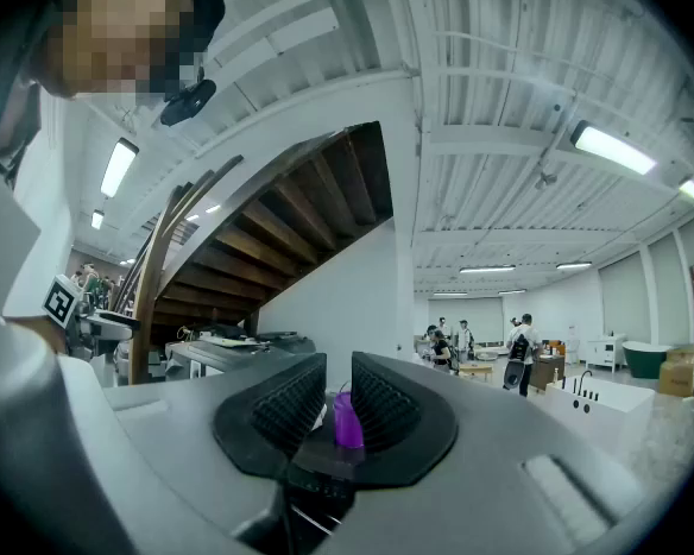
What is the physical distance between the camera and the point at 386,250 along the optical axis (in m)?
1.98

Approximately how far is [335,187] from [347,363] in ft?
5.52

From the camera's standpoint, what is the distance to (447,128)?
0.93 metres

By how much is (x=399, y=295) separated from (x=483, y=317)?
441.7 centimetres

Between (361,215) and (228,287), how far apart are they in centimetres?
156.8

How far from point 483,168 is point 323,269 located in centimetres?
193.9

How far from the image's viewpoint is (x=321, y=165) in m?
1.08

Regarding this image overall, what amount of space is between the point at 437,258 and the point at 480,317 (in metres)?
2.80

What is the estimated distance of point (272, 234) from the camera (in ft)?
4.32

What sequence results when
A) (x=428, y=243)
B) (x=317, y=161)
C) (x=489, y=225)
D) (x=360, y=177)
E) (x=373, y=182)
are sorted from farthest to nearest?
(x=428, y=243) > (x=489, y=225) > (x=373, y=182) > (x=360, y=177) > (x=317, y=161)

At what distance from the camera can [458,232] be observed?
93.32 inches

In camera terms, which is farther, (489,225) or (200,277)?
(489,225)

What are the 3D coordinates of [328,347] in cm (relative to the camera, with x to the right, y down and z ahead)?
(-19.4, 75.8, 187.0)

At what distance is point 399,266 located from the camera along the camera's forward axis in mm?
1967

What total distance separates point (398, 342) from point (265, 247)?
1.60 metres

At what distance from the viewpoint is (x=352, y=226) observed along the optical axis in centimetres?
184.3

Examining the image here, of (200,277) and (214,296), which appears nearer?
(200,277)

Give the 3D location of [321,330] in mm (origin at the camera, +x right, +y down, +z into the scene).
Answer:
(-278, 592, 1931)

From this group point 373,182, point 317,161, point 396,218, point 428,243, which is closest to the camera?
point 317,161

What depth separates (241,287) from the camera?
1772 millimetres

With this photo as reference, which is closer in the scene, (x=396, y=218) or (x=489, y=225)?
(x=396, y=218)

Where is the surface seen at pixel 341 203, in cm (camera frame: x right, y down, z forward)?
(-4.4, -64.8, 150.4)

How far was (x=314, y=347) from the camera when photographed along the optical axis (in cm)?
174.1
